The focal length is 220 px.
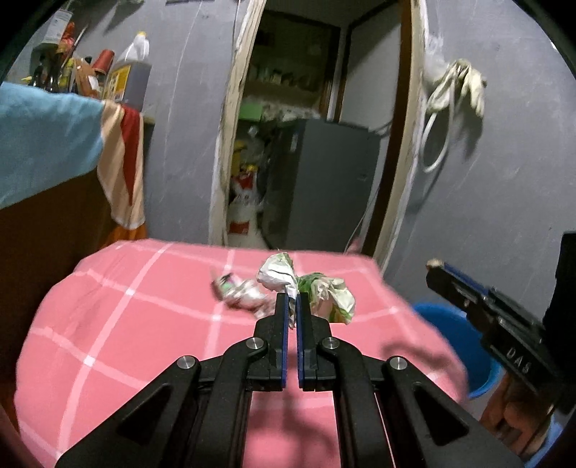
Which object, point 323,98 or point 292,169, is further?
point 323,98

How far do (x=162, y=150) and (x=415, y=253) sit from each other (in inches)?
41.61

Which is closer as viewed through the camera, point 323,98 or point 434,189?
point 434,189

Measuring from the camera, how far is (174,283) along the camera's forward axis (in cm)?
23.9

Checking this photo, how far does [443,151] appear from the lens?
65.7cm

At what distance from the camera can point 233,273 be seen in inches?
11.55

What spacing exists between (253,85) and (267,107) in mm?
245

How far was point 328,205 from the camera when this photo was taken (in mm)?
1167

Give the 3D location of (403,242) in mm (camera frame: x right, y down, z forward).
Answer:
(526, -1, 923)

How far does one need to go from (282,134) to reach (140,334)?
4.305 feet

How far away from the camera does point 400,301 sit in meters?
0.272

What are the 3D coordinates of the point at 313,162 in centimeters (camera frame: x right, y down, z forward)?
(11.9, -39.5, 103.5)

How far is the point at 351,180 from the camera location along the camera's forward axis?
3.777 ft

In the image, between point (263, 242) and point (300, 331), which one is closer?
point (300, 331)

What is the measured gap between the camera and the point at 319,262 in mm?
368

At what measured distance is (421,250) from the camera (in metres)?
0.849

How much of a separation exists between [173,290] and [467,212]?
90.2 centimetres

